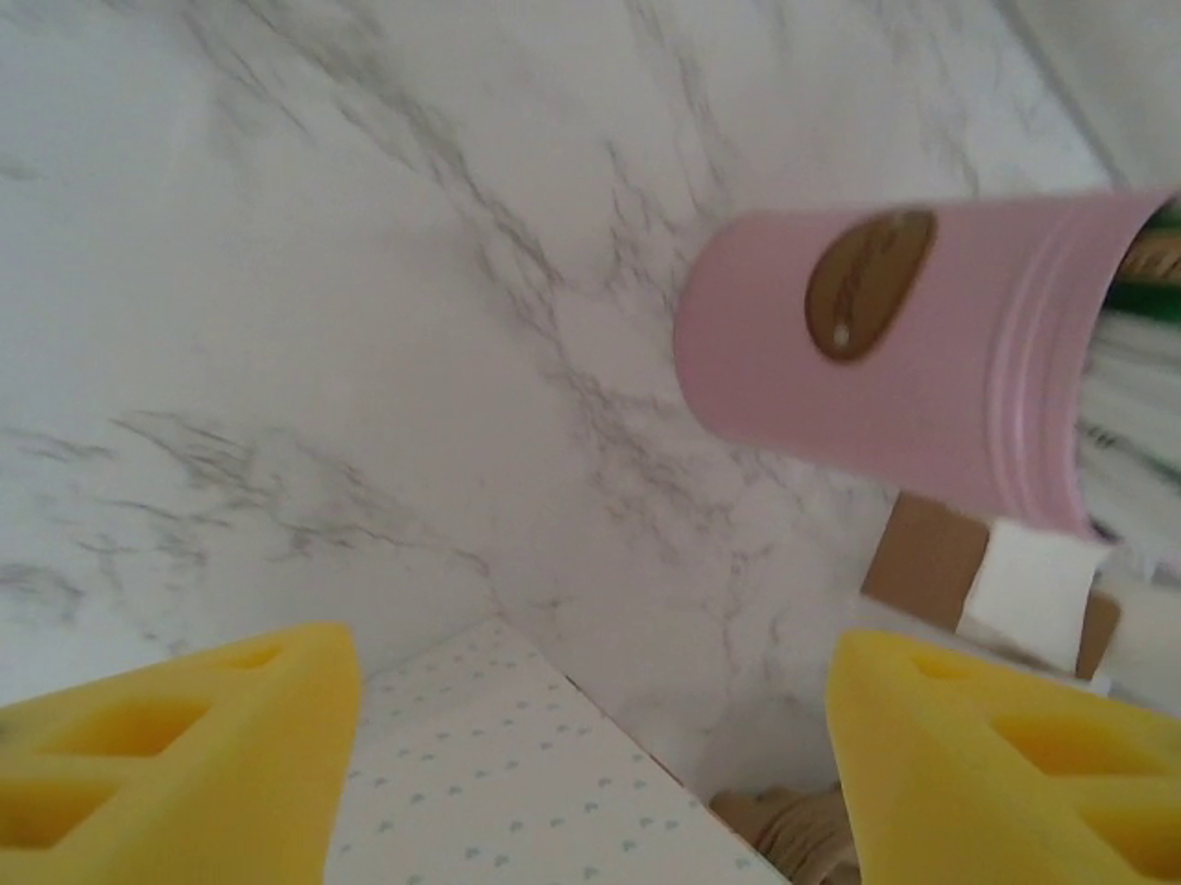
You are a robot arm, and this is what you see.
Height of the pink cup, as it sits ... 6 inches.
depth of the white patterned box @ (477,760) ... 8 inches.
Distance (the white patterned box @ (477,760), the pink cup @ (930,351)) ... 7 inches.
